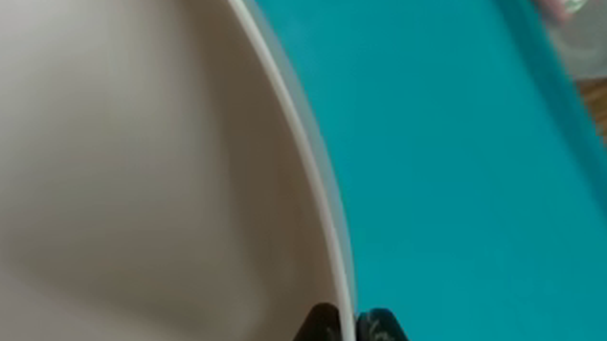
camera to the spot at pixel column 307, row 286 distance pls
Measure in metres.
~0.114 metres

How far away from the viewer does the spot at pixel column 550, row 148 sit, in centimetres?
~38.1 centimetres

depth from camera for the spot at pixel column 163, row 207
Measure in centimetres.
~13.3 centimetres

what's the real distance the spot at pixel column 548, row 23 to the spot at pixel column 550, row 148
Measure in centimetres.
~7.9 centimetres

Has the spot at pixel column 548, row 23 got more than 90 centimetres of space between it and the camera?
no

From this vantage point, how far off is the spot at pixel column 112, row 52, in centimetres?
~13.2 centimetres

